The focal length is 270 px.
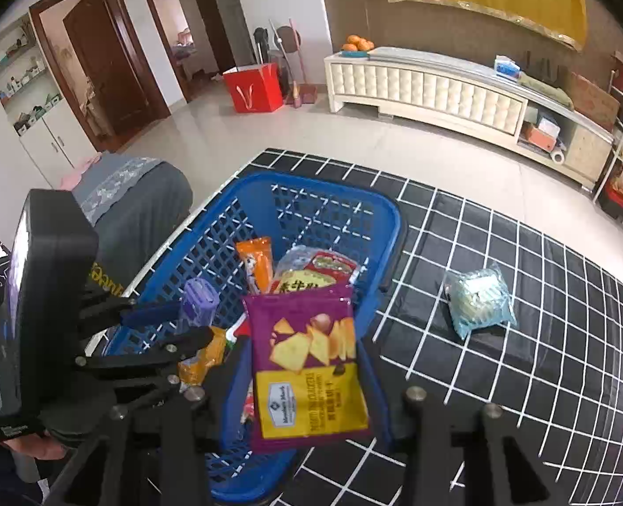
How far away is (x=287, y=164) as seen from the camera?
49.8 cm

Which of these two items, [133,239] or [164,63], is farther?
[164,63]

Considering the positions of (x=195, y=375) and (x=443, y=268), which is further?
(x=443, y=268)

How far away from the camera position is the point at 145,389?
11.1cm

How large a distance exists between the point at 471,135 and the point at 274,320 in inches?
65.02

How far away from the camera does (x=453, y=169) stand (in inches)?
43.22

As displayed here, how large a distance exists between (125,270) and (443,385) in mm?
712

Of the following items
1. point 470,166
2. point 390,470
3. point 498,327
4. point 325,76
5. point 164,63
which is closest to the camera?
point 390,470

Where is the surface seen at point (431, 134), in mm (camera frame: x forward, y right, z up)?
(1295, 667, 666)

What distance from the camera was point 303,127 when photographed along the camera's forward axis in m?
1.51

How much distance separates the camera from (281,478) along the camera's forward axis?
10.8 cm

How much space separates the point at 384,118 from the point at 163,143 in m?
1.70

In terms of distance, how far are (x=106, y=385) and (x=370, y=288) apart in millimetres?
170

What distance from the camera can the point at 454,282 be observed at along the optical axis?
0.905 feet

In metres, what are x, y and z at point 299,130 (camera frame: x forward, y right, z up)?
(1.489, -0.069, 0.730)

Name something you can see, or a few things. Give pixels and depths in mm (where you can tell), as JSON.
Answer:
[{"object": "checked mat", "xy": [546, 370]}, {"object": "pale blue striped snack bag", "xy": [477, 302], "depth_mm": 248}, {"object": "purple chip bag", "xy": [308, 366], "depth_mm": 110}, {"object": "blue plastic lattice basket", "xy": [385, 220], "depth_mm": 224}]

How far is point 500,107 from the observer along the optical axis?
3.229ft

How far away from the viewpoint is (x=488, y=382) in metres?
0.22
